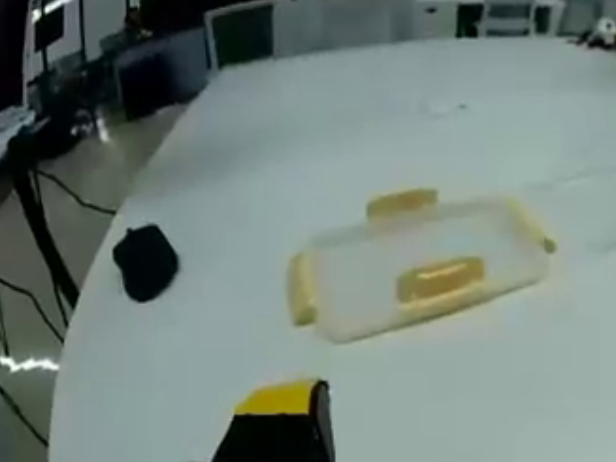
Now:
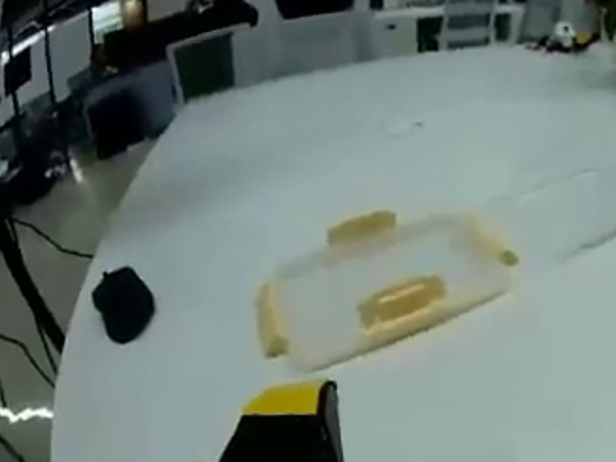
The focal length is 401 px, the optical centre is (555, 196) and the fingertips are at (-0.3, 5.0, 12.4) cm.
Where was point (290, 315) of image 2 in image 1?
[323, 285]
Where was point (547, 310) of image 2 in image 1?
[584, 300]
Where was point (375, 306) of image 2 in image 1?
[414, 282]
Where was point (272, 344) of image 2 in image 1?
[301, 313]
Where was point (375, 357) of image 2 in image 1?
[407, 334]
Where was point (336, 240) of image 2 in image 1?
[374, 213]
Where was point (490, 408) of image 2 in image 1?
[521, 393]
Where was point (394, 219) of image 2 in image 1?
[435, 197]
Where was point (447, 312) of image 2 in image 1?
[484, 294]
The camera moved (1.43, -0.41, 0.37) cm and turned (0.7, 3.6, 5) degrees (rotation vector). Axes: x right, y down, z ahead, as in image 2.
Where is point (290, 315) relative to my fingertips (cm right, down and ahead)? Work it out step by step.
In image 1: (323, 285)
Lens distortion: too large to triangulate
Estimated depth: about 23.2 cm
Right of the camera: about -19.0 cm
Down from the camera: about 8.6 cm
Offset = (right, down, depth) - fingertips = (-19.0, 8.6, 23.2) - (-0.3, 5.0, 12.4) = (-18.7, 3.6, 10.8) cm
Would the fingertips close on that exact spot? no
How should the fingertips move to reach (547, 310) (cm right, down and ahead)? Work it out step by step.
In image 1: (584, 300)
Lens distortion: small
Without the rotation = (584, 300) rotated by (-0.7, -3.6, -5) degrees = (568, 303)
Shift in x = 568 - 547 = 21 px
Pixels from centre = 568 - 555 = 13 px
Depth = (focal length * move right - pixels from centre * move ahead) / shift = (401 * 1.43 - 13 * 0.37) / 21 = (573.43 - 4.81) / 21 = 568.62 / 21 = 27.1 cm
Right of the camera: about -0.6 cm
Down from the camera: about 7.9 cm
Offset = (right, down, depth) - fingertips = (-0.6, 7.9, 27.1) - (-0.3, 5.0, 12.4) = (-0.3, 2.9, 14.7) cm
Would the fingertips close on that exact spot? no
